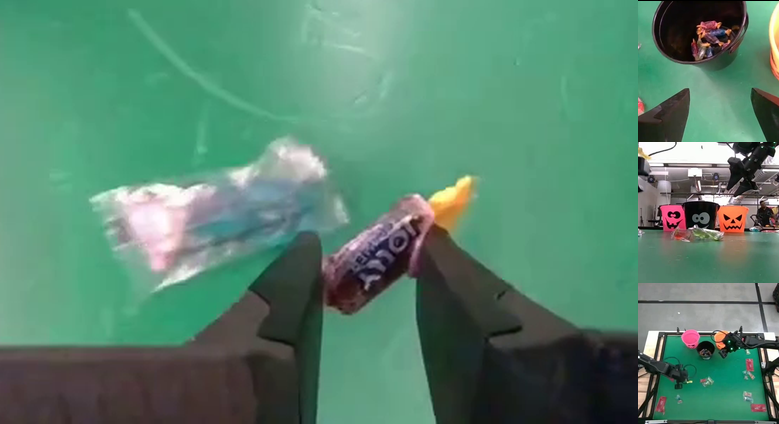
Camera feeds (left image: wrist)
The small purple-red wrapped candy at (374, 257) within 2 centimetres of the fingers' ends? Yes.
